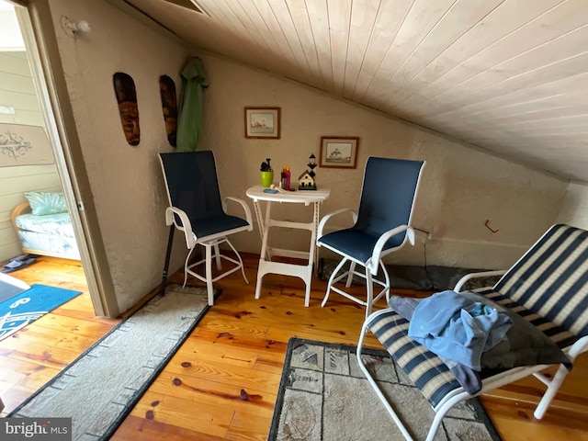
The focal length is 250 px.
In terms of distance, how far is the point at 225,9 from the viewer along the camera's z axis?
113 cm

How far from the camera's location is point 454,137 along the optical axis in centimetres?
215

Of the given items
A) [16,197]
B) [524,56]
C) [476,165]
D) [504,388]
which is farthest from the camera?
[16,197]

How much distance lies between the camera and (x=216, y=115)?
2.46 metres

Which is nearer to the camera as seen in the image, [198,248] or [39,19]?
[39,19]

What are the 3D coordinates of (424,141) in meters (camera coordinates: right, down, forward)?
(1.17, -0.71, 2.23)

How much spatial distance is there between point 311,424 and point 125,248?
164cm

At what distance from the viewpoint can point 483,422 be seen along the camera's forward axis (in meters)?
1.20

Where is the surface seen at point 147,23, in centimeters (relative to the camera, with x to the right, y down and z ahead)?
(-107, -143, 182)

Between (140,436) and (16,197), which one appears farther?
(16,197)

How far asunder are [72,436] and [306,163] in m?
2.32

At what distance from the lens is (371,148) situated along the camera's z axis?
2.34 meters

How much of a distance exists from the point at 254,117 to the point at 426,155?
1.64m

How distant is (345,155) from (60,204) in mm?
3141

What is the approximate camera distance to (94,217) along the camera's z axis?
158 cm

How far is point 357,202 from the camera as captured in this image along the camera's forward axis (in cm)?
253

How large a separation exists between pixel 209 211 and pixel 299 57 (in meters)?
1.39

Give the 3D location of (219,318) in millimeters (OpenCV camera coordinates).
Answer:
(-547, 715, 1825)

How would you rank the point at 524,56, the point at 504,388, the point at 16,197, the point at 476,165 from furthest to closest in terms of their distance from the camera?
1. the point at 16,197
2. the point at 476,165
3. the point at 504,388
4. the point at 524,56

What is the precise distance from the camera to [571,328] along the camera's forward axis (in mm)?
1228

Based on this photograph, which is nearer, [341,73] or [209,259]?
[341,73]

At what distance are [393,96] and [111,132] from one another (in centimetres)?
182

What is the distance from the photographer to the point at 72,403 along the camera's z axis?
3.99ft
